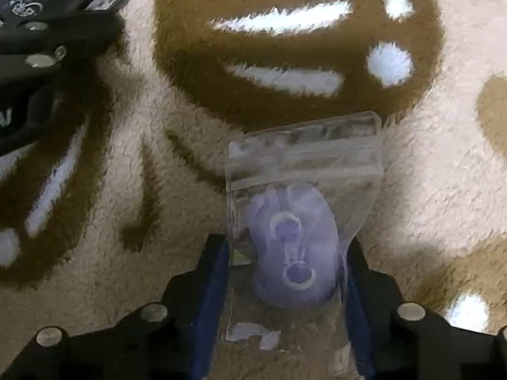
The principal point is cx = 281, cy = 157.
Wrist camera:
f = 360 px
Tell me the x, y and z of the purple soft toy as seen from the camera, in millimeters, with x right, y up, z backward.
(2, -18, -93)

